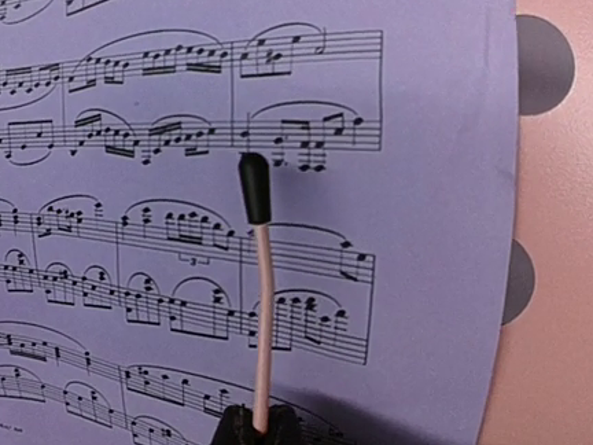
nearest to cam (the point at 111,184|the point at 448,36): point at 448,36
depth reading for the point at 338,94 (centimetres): 9.3
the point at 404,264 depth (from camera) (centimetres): 9.5
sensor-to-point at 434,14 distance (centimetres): 8.7
